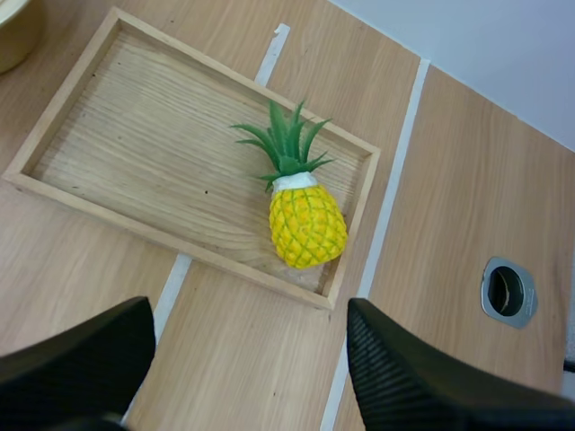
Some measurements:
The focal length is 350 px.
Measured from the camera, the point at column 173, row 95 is two hundred ninety-five millimetres away.
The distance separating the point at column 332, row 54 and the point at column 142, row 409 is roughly three hundred sixty-nine millimetres.
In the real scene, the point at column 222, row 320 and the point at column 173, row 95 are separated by one hundred ninety-three millimetres, point to point.
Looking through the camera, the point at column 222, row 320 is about two hundred eighty-six millimetres away.
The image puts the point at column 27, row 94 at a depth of two hundred sixty-seven millimetres.
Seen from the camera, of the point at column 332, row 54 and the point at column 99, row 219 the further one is the point at column 332, row 54.
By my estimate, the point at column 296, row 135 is two hundred sixty-three millimetres from the camera.
